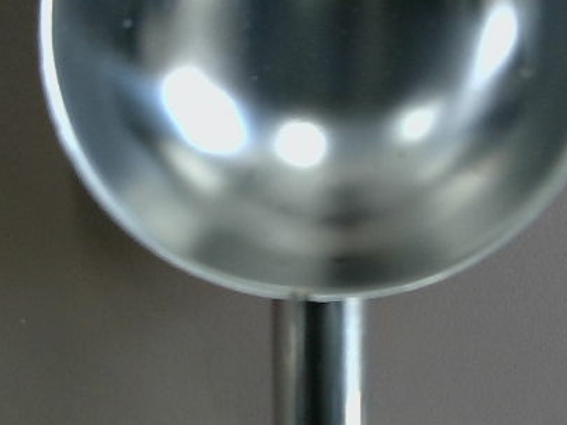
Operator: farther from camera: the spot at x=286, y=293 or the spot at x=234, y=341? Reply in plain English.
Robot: Farther: the spot at x=234, y=341
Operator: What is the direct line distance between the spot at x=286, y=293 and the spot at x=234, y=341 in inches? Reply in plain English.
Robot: Straight line: 2.6 in.
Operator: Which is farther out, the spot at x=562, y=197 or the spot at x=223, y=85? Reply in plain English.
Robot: The spot at x=562, y=197 is further away.
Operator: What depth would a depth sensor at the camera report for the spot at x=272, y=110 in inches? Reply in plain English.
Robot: Approximately 5.1 in.
